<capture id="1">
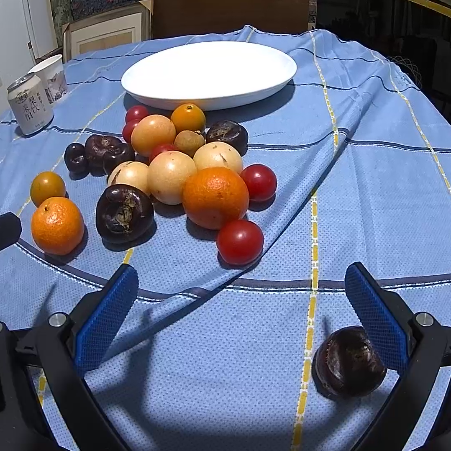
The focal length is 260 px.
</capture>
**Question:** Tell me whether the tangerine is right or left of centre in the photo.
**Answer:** left

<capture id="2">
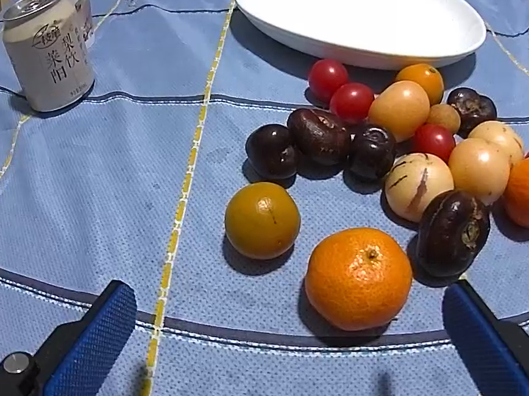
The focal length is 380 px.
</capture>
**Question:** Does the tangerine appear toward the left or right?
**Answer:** right

